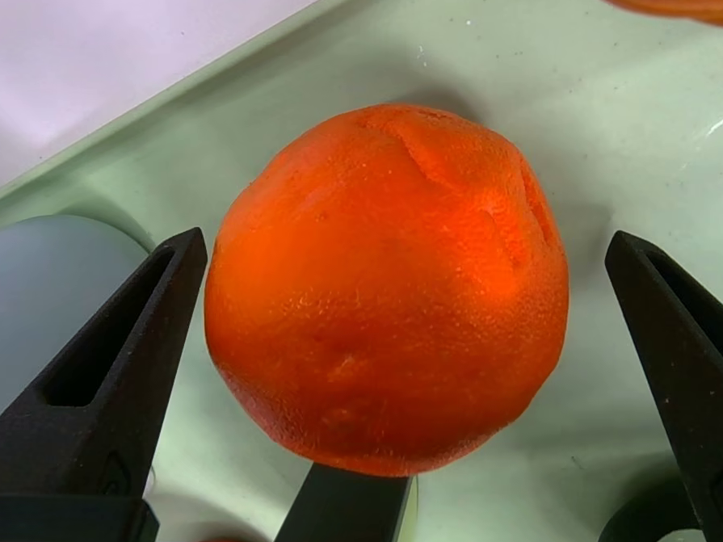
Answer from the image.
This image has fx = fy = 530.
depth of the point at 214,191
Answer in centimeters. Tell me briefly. Somewhere near 17.4 centimetres.
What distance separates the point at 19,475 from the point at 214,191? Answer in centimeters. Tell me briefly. ~12.0 centimetres
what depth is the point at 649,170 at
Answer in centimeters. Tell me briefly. Around 13.3 centimetres.
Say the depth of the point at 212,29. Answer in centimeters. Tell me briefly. I'd say 15.0 centimetres.
